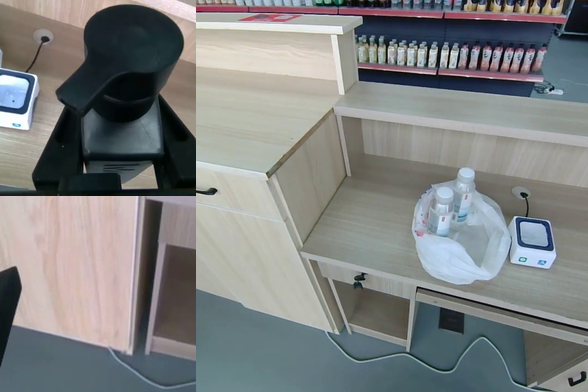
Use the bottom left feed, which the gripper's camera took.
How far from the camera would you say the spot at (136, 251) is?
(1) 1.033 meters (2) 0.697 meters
(2)
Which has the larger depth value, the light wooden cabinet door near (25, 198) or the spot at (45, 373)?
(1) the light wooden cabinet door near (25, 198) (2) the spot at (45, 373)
(2)
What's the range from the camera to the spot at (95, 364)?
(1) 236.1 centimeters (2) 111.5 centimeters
(2)
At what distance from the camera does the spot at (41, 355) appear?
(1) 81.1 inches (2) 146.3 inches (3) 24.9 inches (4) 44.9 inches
(4)
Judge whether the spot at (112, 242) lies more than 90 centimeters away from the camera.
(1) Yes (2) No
(2)
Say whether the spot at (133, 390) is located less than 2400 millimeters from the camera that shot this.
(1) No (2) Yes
(2)
